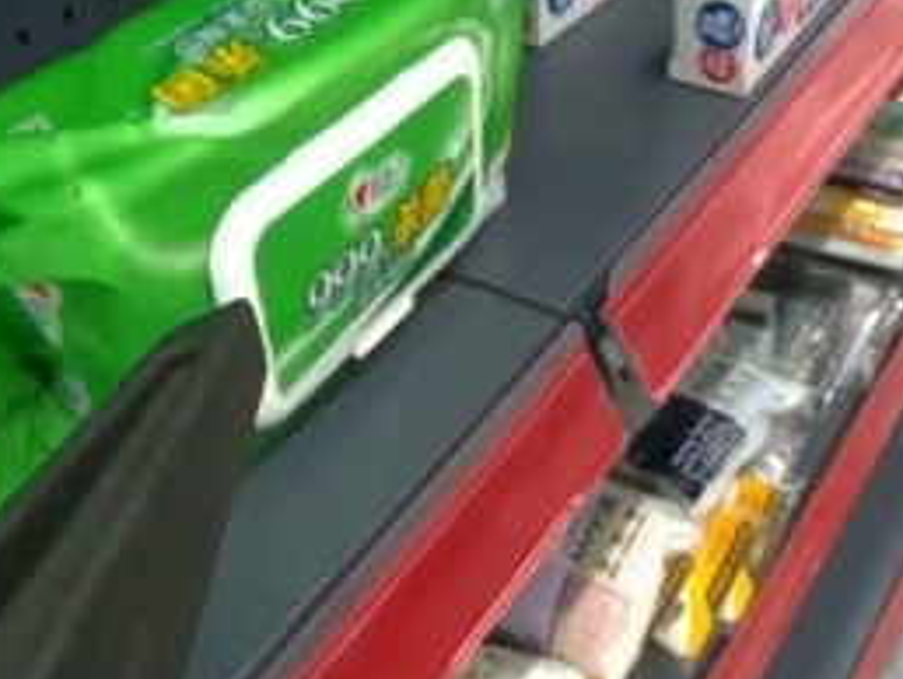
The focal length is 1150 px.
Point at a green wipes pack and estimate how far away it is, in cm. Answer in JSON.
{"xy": [253, 155], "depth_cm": 27.4}
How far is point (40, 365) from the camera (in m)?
0.276
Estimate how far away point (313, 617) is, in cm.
28.9
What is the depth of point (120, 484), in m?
0.097
